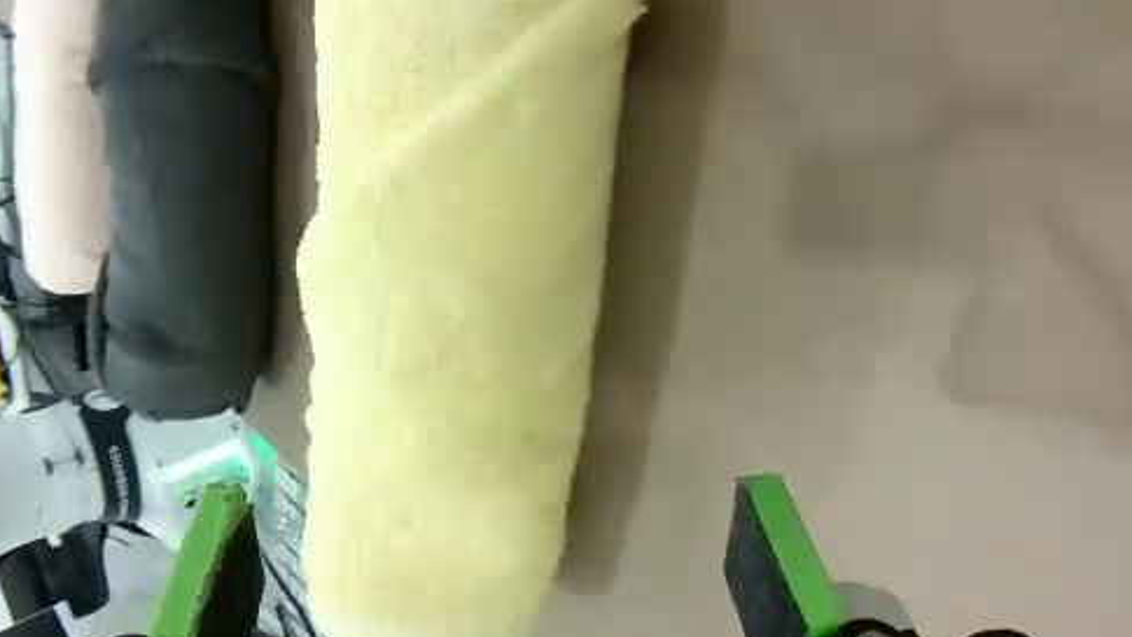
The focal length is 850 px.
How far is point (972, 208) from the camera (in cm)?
15.9
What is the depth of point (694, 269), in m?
0.214
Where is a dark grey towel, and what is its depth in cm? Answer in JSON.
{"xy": [183, 57], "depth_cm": 29.6}
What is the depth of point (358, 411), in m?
0.207
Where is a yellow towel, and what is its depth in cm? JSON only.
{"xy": [472, 26], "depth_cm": 17.1}
